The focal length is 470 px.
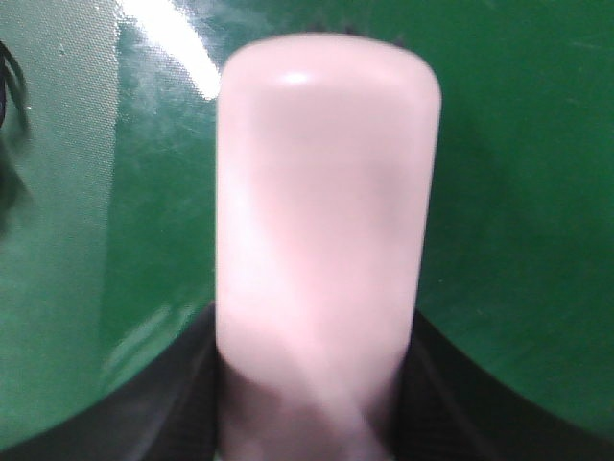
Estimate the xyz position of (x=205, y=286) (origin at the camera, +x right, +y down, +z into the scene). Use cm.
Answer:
(-5.0, 3.6, 23.7)

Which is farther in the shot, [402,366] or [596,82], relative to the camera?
[596,82]

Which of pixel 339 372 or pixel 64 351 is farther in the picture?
pixel 64 351

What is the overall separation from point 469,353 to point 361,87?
0.200 m

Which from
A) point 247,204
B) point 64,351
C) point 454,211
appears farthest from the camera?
point 64,351

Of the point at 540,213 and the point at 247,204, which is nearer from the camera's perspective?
the point at 247,204

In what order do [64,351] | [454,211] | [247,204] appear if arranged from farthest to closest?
[64,351], [454,211], [247,204]

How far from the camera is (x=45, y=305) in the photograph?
24.3cm

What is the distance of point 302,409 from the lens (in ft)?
0.314

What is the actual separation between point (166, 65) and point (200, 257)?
9.0 cm

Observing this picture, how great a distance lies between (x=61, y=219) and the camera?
22.9 centimetres

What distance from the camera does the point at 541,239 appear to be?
22.3 cm

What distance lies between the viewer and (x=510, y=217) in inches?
8.69

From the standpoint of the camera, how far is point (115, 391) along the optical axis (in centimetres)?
7.6

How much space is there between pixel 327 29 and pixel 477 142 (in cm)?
8.2

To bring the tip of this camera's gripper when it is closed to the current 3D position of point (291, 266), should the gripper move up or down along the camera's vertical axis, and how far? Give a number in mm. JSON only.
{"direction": "up", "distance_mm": 20}

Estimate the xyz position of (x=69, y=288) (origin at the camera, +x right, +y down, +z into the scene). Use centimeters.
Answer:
(-11.9, 3.7, 23.9)

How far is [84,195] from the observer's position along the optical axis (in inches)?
8.87

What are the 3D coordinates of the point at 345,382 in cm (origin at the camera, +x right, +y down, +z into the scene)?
(0.8, 3.4, 9.5)

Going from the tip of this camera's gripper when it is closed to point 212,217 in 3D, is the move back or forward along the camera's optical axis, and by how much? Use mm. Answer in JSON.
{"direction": "forward", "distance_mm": 103}

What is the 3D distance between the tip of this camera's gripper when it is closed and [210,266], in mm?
121

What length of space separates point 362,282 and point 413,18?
5.81 inches

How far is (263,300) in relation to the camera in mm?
91

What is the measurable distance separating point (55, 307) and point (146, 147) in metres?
0.099

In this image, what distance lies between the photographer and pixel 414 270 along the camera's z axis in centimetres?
9.7

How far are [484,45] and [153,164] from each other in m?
0.155

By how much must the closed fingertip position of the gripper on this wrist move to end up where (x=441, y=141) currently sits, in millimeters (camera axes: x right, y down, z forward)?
(60, -63, 92)
